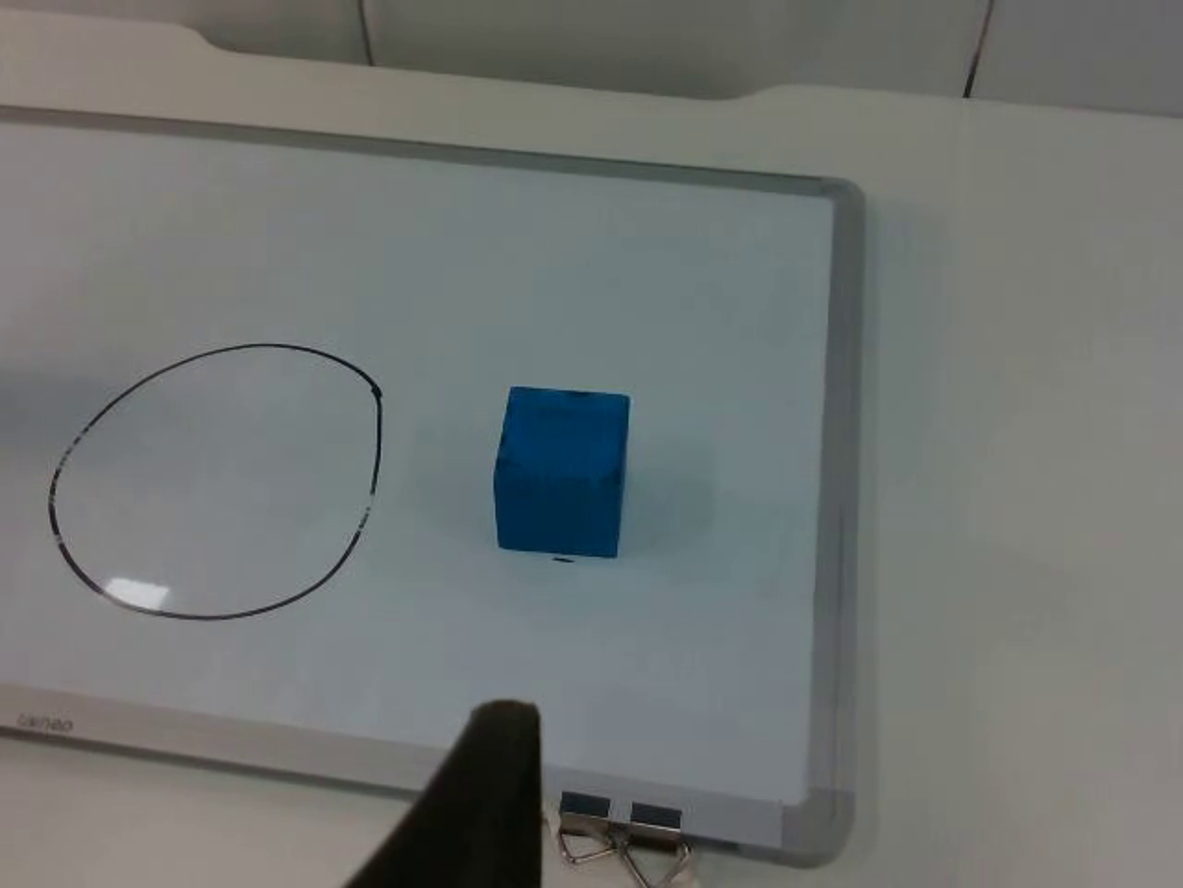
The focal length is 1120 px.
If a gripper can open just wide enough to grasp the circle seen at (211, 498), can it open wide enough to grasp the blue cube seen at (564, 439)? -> yes
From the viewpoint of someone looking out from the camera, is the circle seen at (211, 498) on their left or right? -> left
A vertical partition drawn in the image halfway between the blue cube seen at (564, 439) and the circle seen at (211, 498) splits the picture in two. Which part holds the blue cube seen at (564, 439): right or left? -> right
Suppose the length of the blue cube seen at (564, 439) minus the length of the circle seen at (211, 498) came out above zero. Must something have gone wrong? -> yes
